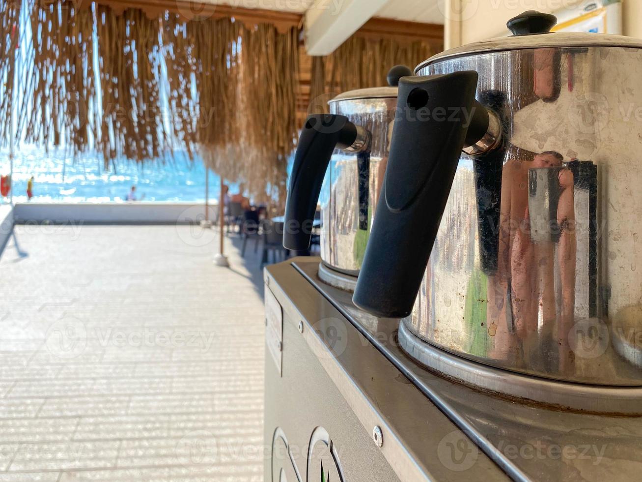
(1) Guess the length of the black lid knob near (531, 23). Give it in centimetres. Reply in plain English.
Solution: Around 3.9 cm, longest side.
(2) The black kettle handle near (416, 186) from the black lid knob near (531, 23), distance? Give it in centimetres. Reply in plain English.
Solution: It comes to 17.7 cm.
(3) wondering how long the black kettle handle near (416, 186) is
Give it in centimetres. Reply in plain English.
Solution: 17.2 cm.
